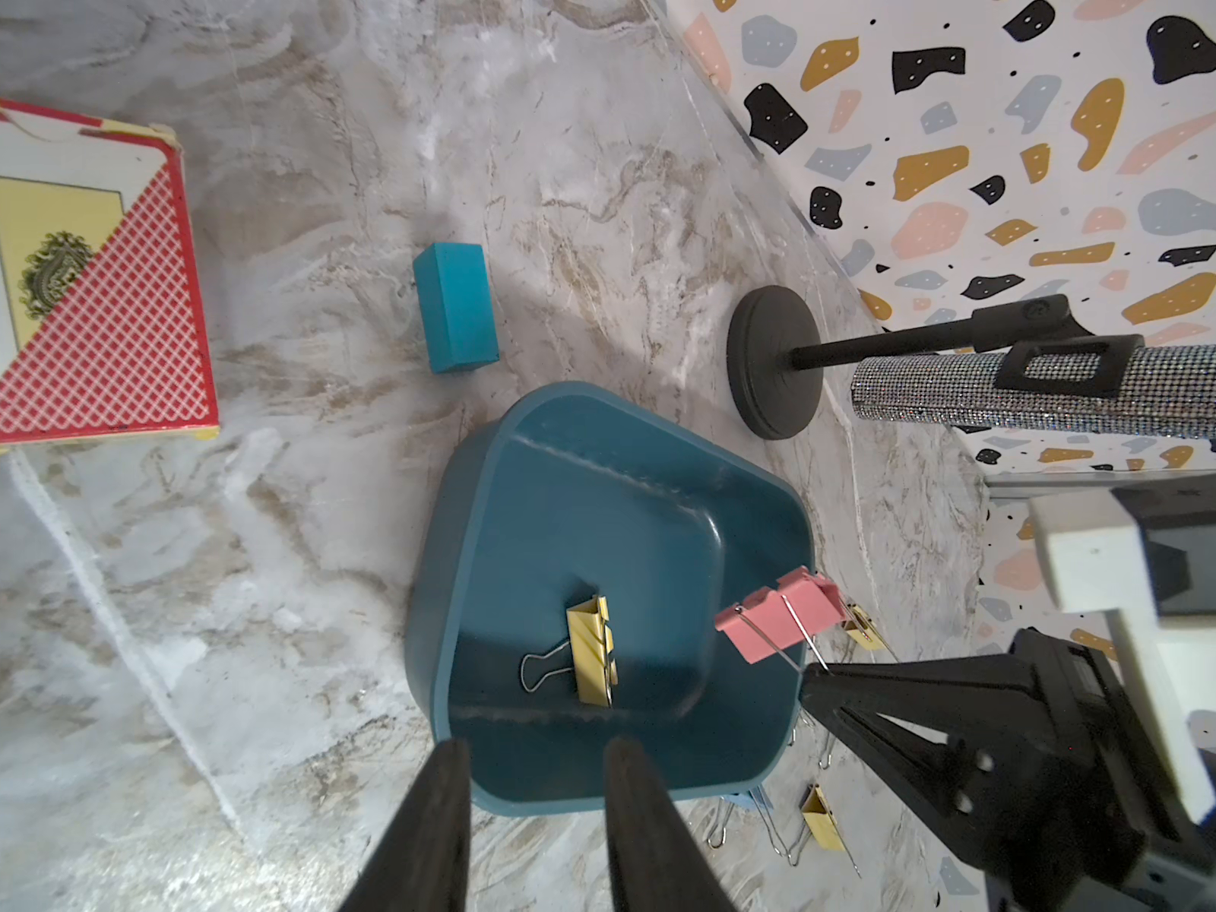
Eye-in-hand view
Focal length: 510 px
- Were the photo printed and hung upside down on a wall, which of the red playing-card pack at (55, 262) or the pink binder clip at (778, 611) would be seen nearer the floor?
- The red playing-card pack.
- Copying the photo's arrangement of the red playing-card pack at (55, 262) and the small bright teal block at (457, 308) onto a shelf, which side would the red playing-card pack at (55, 262) occupy, left or right?
- Left.
- Which side, left or right, should the arm veer to deliberately nudge the red playing-card pack at (55, 262)?
- Left.
- To get the red playing-card pack at (55, 262) sharp after focusing on the small bright teal block at (457, 308), would the focus have to move farther out?
- No.
- Ranked by vertical place in the image, with rank 1 nearest the top edge, which of the small bright teal block at (457, 308) or the pink binder clip at (778, 611) has the lower-numbered rank?
- The small bright teal block.
- If this camera image were flipped horizontally twice, which side of the small bright teal block at (457, 308) would the pink binder clip at (778, 611) be on: left or right?
- Right.
